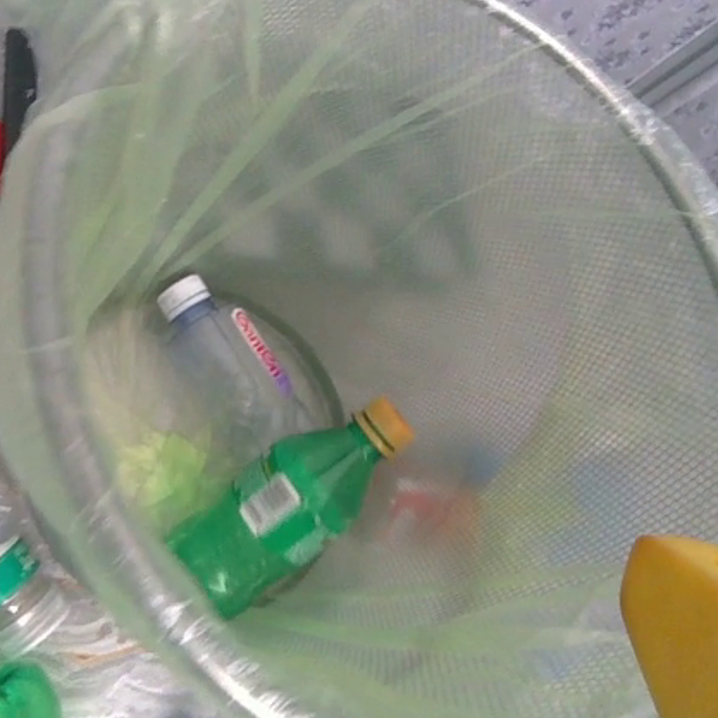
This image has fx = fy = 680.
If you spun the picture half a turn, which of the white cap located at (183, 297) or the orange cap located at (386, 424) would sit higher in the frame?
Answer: the orange cap
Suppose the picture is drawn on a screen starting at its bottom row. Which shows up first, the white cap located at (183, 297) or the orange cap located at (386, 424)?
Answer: the orange cap
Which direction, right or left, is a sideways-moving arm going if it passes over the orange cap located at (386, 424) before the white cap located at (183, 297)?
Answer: left
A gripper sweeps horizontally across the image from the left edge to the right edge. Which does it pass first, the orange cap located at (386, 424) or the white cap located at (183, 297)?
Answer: the white cap
